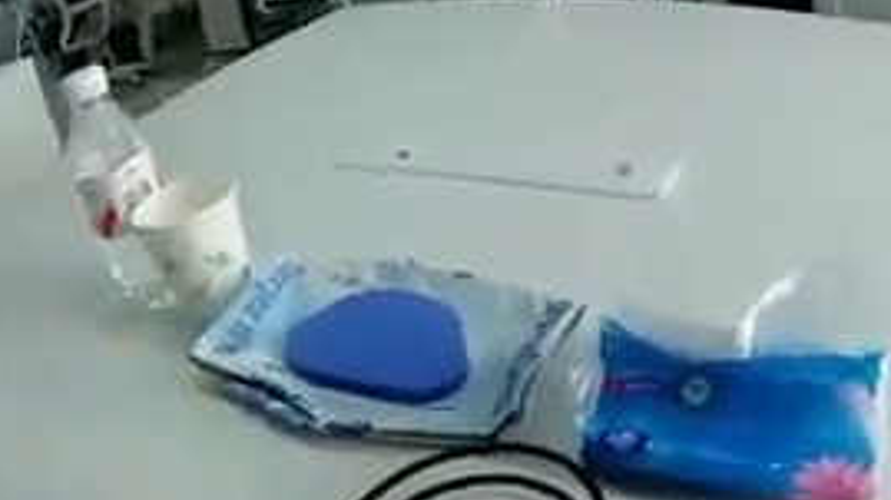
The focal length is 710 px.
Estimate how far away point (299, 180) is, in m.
0.614
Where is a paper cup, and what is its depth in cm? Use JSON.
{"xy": [190, 230], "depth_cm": 40.2}
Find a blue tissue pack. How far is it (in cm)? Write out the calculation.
Pixel: (750, 428)
Edge pixels: (726, 493), (742, 355)
Span in the image = sqrt((742 - 726)**2 + (493 - 355)**2) = 139 px
Actual span ~ 6.2 cm
Distance = focal length * actual span / span in the image = 710 * 6.2 / 139 = 31.7 cm
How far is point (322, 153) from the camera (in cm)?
66.0
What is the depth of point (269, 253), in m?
0.520
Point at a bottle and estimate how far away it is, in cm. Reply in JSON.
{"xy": [110, 153], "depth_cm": 40.4}
